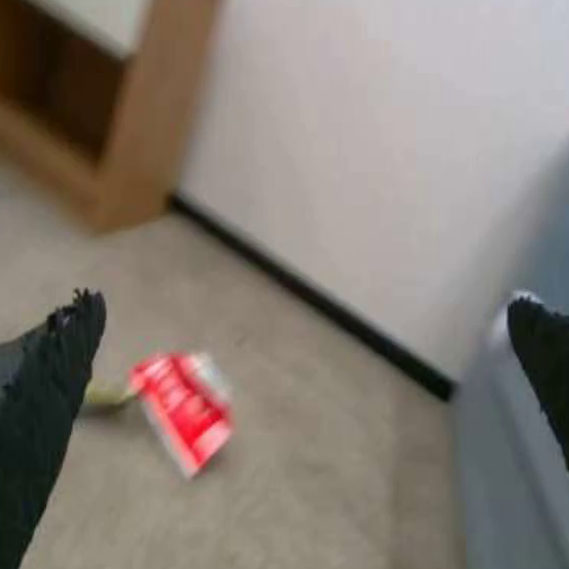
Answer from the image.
- length of the red packet located at (181, 390): 14.2cm
